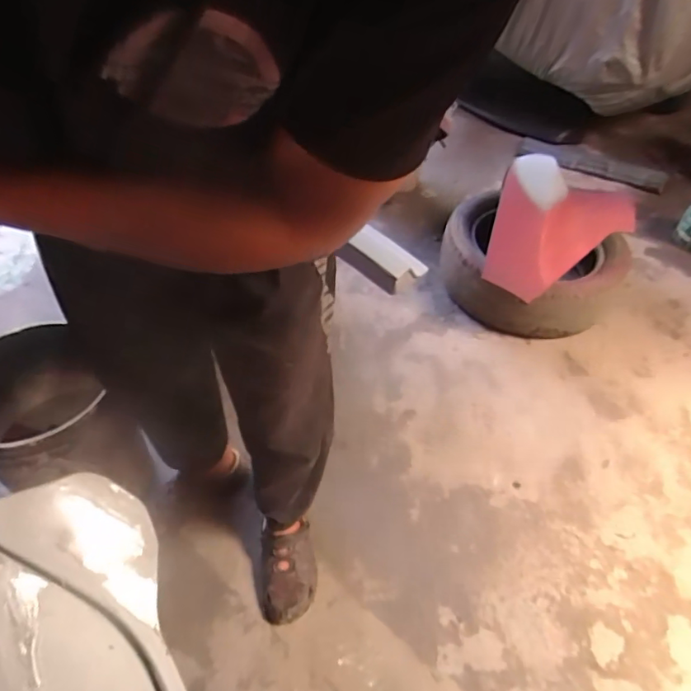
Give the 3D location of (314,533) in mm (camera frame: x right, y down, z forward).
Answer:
(-67, 405, 1138)

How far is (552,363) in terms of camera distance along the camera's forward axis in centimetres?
150.9

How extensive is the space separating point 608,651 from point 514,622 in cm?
17.5

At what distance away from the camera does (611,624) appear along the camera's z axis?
3.386 ft

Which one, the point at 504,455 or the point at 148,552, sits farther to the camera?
the point at 504,455

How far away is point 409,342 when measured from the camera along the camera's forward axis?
5.074 feet

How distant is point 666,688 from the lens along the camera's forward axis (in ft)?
3.118

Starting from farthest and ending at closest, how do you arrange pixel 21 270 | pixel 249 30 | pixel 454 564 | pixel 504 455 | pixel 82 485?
pixel 21 270 > pixel 504 455 > pixel 454 564 > pixel 82 485 > pixel 249 30

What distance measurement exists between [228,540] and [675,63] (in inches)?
89.20

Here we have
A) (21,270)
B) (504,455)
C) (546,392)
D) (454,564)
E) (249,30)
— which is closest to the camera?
(249,30)

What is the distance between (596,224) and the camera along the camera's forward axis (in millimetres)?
1468

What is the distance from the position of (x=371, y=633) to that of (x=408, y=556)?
0.560 ft

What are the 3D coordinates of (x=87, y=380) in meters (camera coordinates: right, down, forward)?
(-0.447, 0.061, 0.915)

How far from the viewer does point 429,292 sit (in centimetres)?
164.9

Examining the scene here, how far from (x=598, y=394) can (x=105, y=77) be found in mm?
1477

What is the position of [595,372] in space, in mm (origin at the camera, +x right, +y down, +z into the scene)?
(723, 77, 1521)

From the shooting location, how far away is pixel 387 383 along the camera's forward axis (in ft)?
4.709

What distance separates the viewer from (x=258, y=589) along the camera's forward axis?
1084 millimetres

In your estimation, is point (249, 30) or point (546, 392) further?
point (546, 392)

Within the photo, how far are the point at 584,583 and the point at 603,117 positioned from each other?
78.64 inches

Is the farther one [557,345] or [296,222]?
[557,345]

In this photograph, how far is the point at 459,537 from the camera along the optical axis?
1142 millimetres

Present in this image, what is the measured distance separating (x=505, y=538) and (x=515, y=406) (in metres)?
0.376
